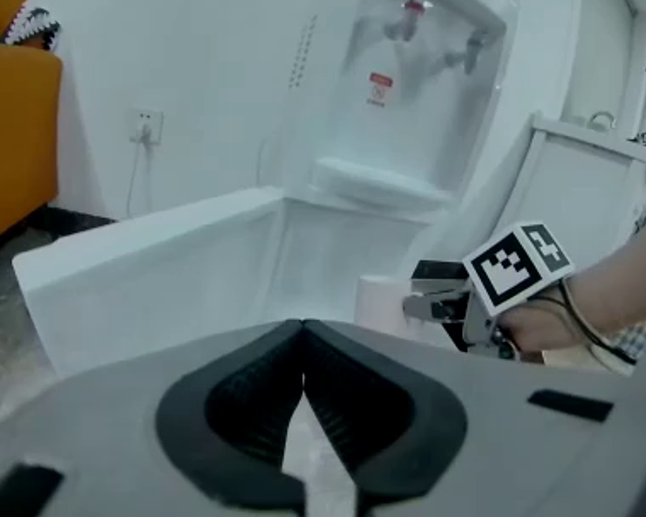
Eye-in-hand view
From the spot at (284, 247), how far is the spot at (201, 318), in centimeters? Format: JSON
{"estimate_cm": 16.6}
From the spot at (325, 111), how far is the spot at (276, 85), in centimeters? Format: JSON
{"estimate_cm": 36.6}
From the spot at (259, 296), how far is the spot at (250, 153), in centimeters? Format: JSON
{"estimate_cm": 39.1}
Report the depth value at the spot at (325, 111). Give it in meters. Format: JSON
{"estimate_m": 0.272}
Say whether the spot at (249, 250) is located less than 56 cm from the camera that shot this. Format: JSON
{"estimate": true}
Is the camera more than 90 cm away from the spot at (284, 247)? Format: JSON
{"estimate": false}
